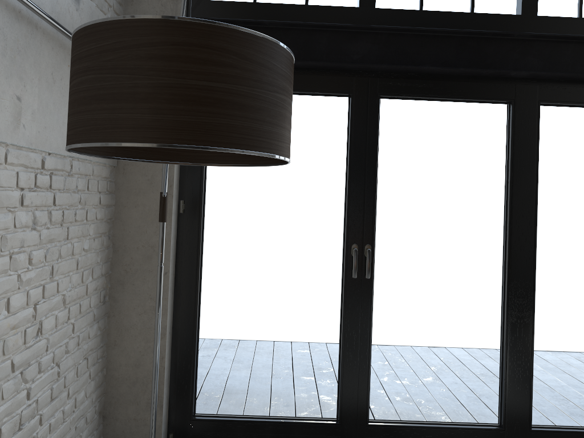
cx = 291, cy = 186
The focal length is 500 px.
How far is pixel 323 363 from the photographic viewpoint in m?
4.92

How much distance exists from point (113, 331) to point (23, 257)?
1.16 m

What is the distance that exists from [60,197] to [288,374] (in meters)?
3.00

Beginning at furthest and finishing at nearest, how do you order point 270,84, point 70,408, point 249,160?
point 70,408 → point 249,160 → point 270,84

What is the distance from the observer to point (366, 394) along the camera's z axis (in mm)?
3085

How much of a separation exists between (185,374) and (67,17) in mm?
2095

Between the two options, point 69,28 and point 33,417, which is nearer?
point 33,417

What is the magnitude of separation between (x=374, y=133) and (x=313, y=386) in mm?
2358

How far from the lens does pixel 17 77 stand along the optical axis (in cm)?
183

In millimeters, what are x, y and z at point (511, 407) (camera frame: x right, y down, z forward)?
(1345, 1357, 3095)

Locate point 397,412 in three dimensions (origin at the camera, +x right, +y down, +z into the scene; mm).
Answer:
(795, 1705, 3811)

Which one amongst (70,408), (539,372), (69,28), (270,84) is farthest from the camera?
(539,372)

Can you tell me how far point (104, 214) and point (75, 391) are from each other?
2.97 ft

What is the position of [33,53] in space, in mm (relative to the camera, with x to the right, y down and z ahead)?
(-993, -508, 1938)

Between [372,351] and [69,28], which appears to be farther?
[372,351]

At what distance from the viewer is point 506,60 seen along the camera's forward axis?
3.11m

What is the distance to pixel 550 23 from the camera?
315cm

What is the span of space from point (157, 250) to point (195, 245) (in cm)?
24

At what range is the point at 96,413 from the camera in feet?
9.17

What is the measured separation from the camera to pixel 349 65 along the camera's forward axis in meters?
3.05

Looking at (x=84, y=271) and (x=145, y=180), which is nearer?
(x=84, y=271)

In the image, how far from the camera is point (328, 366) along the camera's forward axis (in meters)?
4.81

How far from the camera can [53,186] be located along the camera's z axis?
2155 millimetres
